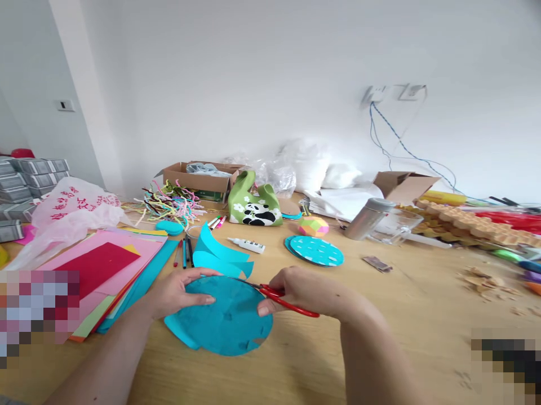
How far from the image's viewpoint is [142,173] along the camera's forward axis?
1.26 metres

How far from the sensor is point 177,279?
256mm

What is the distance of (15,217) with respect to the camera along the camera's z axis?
0.35m

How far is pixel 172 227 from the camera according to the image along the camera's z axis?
52.4 centimetres

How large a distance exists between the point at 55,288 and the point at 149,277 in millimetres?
190

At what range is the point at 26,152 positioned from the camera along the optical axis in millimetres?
835

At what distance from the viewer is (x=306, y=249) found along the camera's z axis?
2.016ft

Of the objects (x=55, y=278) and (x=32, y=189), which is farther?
(x=32, y=189)

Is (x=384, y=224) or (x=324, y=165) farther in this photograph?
(x=324, y=165)

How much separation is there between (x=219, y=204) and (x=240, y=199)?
155 mm

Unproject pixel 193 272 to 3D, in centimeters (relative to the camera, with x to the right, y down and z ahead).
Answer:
(-12.5, 15.8, 27.2)

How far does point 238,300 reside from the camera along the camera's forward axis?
0.28 metres

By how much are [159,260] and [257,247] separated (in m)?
0.29

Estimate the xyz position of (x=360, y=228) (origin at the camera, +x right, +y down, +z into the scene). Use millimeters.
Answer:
(297, 126, 781)

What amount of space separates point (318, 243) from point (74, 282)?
69.6 centimetres

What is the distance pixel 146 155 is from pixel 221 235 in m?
1.18

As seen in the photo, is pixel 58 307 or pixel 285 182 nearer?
pixel 58 307

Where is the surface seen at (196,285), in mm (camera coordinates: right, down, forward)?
(-122, 191, 280)

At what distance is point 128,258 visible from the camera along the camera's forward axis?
387mm

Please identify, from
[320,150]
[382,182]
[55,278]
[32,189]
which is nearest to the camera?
[55,278]

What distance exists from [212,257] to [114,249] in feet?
1.07

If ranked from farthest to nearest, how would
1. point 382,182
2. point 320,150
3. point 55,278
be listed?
point 382,182, point 320,150, point 55,278

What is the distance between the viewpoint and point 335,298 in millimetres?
251
